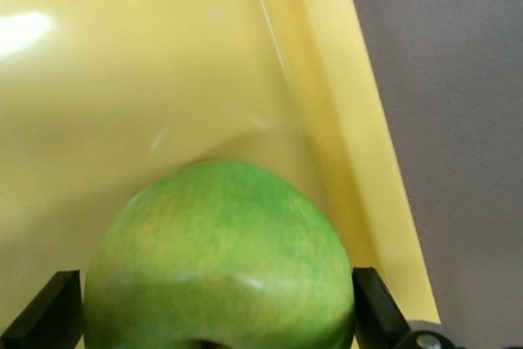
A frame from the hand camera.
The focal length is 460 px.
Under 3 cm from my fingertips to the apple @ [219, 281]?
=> no
